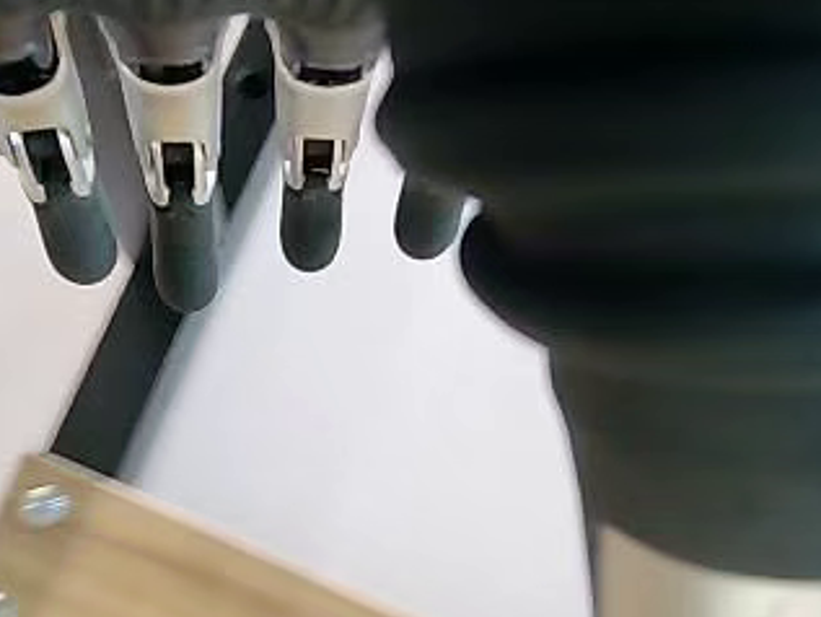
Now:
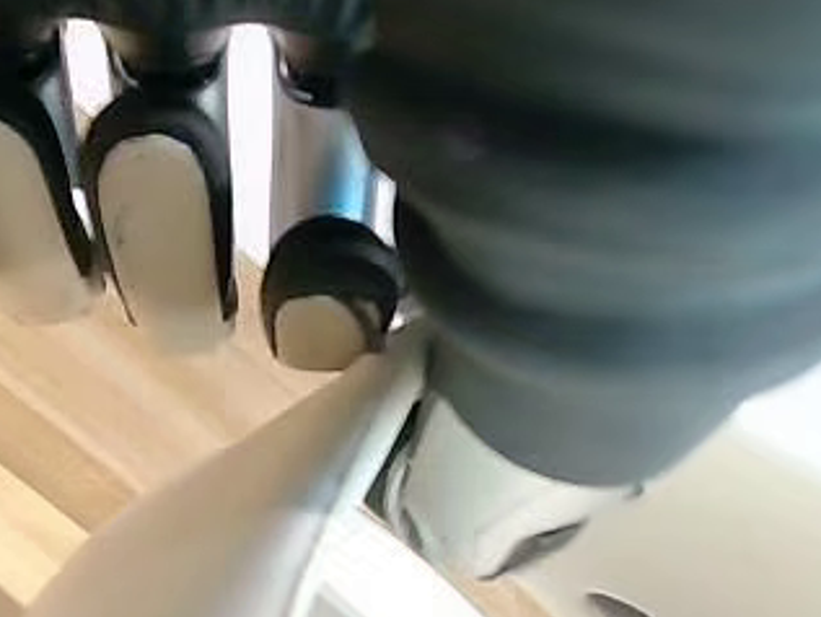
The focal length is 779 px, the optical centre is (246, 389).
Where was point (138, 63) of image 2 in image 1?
on the gripper
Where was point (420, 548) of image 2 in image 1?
on the gripper
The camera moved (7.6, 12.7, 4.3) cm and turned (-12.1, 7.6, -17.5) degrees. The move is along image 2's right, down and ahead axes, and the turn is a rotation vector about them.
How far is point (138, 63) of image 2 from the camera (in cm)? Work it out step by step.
In image 1: it moves with the camera, so can't triangulate
Depth ≈ 8.7 cm
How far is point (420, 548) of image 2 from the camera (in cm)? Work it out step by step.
In image 1: it moves with the camera, so can't triangulate
Depth ≈ 10.3 cm
